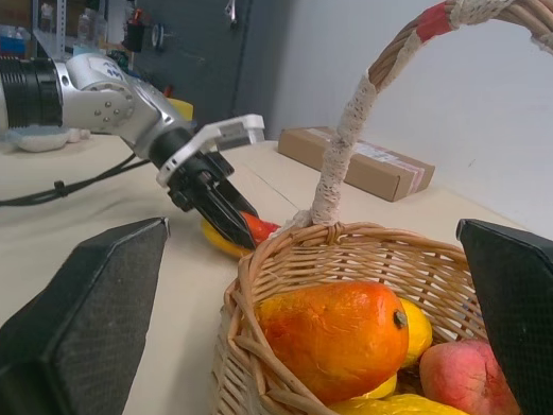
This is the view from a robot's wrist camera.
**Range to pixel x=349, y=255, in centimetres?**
Roughly 31.7 cm

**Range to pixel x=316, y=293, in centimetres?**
Roughly 21.3 cm

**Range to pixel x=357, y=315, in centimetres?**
Roughly 19.3 cm

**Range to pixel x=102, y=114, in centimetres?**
Roughly 36.2 cm

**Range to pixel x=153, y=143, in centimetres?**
Roughly 39.3 cm

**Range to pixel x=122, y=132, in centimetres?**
Roughly 39.0 cm

